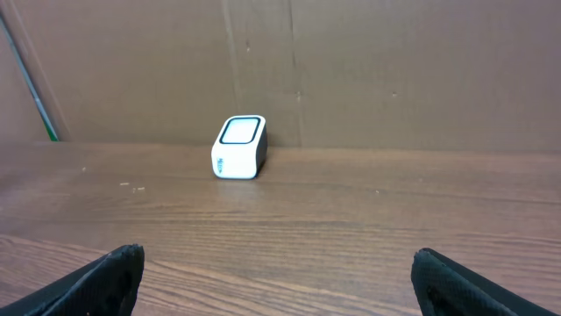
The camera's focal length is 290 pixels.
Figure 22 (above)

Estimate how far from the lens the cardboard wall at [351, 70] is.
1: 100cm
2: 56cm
2
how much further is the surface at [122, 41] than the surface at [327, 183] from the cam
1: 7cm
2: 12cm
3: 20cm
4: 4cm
3
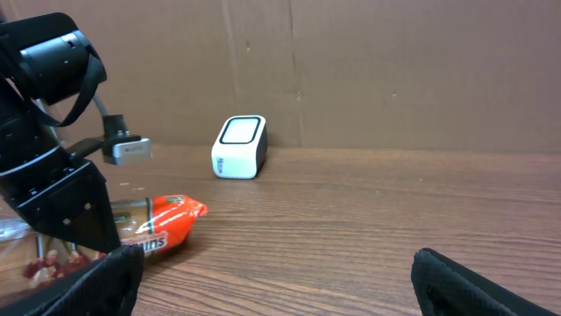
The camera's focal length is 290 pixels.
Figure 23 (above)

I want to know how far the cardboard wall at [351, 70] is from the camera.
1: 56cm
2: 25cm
1
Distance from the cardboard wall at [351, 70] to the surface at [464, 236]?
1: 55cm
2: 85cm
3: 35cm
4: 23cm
3
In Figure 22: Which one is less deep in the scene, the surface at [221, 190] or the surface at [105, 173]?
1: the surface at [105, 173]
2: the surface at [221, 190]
2
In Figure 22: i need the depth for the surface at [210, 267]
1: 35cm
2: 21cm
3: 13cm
1
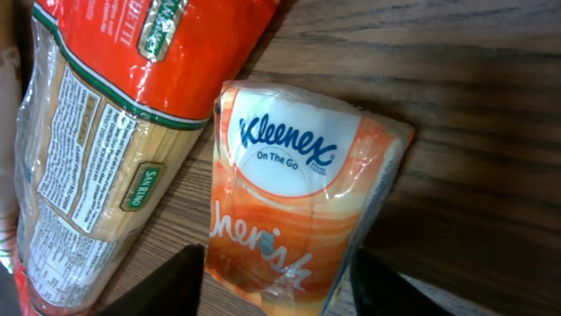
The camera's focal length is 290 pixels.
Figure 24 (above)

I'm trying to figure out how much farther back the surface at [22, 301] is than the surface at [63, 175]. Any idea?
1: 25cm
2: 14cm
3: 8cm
3
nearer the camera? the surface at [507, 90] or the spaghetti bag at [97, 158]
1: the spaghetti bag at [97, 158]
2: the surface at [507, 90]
2
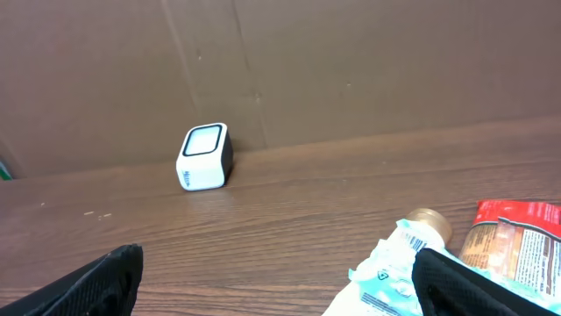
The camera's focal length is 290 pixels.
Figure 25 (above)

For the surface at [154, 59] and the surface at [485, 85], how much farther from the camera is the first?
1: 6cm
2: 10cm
2
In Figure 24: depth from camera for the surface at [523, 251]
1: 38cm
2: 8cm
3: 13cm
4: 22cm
2
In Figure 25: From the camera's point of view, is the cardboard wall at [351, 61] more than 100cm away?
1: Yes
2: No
2
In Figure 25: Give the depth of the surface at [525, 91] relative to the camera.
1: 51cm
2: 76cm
1
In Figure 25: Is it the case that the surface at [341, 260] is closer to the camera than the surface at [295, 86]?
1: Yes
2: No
1
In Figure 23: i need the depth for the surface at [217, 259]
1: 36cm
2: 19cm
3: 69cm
1
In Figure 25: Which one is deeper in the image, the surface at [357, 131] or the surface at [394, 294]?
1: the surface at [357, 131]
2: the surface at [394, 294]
1
